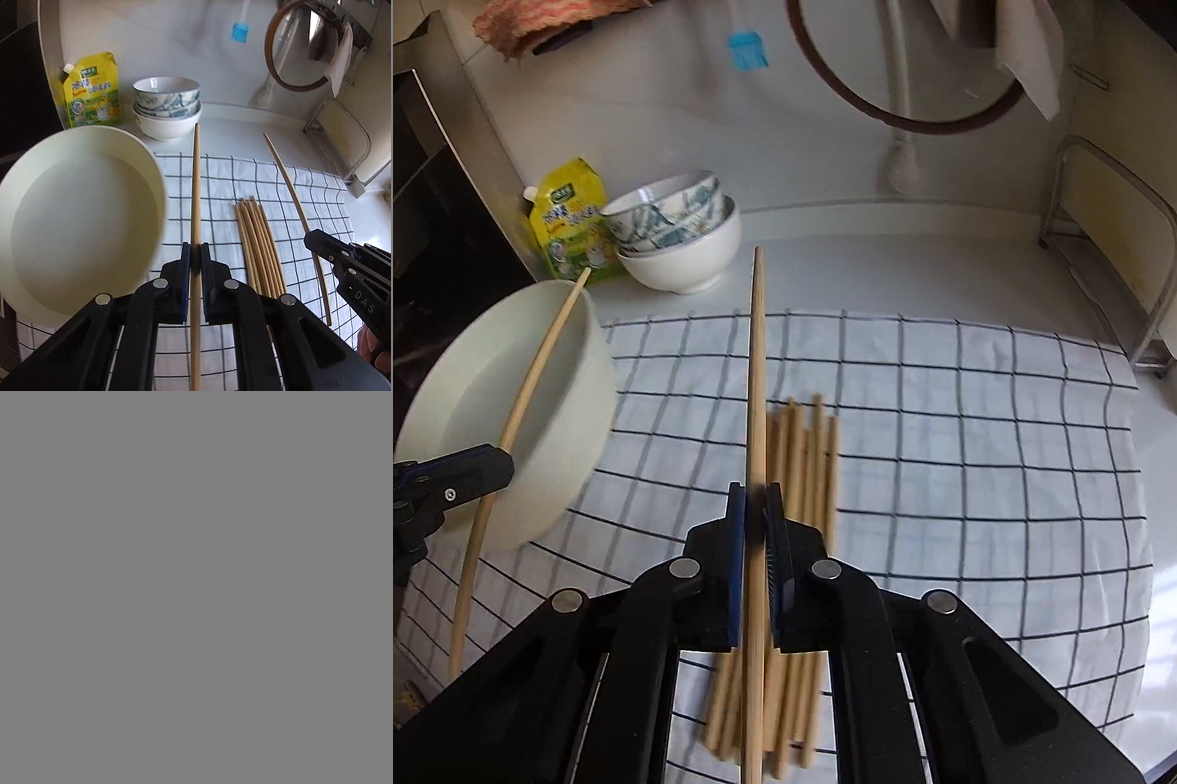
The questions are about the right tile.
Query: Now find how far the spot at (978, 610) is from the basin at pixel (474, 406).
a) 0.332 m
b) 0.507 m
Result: b
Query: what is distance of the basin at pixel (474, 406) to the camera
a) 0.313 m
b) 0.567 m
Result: a
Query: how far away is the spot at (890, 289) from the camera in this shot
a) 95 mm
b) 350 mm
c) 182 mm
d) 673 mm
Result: b
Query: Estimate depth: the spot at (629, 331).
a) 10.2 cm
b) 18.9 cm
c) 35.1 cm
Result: c
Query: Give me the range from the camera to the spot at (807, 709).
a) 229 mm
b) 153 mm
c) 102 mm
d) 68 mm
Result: b
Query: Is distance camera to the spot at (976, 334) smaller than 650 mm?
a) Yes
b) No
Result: a
